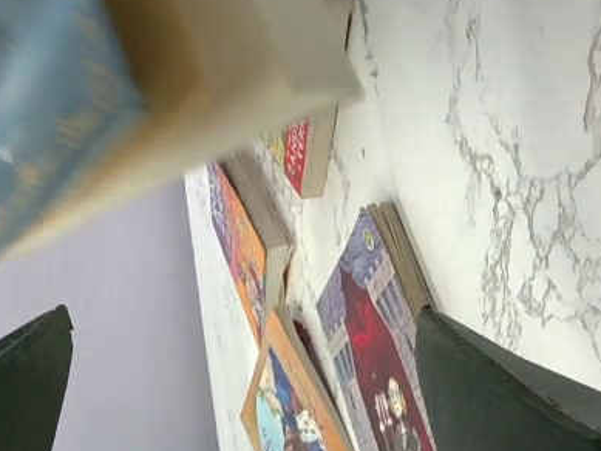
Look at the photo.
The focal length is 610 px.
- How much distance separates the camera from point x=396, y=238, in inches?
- Approximately 12.4 inches.
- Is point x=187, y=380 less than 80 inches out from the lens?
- Yes.
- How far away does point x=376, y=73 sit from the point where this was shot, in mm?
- Maybe 333 millimeters.
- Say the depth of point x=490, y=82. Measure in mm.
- Depth: 249 millimeters.
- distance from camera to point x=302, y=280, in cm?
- About 46.8 centimeters from the camera.
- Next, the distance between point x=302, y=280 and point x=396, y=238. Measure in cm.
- Roughly 16.4 centimeters in a straight line.
